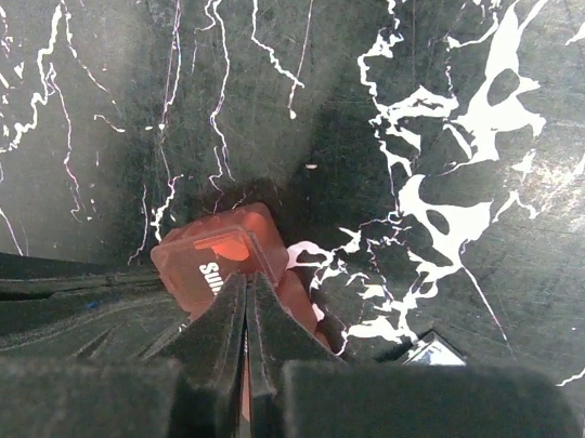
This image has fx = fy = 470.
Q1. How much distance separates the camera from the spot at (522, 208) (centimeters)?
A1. 14.1 centimeters

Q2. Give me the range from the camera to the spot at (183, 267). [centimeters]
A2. 15.8 centimeters

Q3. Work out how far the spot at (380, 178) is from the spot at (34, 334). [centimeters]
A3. 11.1 centimeters

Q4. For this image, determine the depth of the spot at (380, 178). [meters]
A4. 0.149 meters

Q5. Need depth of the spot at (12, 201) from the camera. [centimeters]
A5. 20.1 centimeters

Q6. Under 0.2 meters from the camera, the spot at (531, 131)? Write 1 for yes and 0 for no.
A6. 1

